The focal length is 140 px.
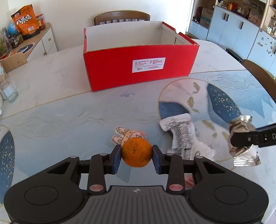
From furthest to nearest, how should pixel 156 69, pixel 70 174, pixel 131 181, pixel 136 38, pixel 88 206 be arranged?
pixel 136 38 → pixel 156 69 → pixel 131 181 → pixel 70 174 → pixel 88 206

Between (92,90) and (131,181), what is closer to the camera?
(131,181)

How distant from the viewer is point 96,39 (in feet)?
1.283

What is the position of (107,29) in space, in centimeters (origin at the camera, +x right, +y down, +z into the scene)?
(-9.8, -27.1, 36.7)

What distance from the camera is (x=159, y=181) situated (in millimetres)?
201

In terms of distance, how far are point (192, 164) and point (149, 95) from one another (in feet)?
0.803

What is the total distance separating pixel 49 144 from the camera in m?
0.225

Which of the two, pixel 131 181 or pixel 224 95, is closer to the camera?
pixel 131 181

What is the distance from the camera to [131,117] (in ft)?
0.914

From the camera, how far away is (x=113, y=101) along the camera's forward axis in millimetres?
301

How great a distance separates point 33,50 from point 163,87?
71.3 centimetres

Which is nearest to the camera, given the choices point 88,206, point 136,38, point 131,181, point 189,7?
point 88,206

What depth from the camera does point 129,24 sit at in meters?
0.367

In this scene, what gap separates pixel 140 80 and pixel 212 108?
0.200 meters

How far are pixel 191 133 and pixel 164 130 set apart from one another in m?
0.052

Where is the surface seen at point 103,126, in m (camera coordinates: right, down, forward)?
(-0.069, 0.028, 0.261)

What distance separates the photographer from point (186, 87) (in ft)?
1.138

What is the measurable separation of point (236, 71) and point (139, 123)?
0.506m

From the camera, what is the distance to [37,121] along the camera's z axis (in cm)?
25.5

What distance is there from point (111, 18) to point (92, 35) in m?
0.691

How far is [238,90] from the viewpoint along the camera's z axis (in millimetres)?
367

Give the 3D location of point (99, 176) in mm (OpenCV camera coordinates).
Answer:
(-22, 37, 68)
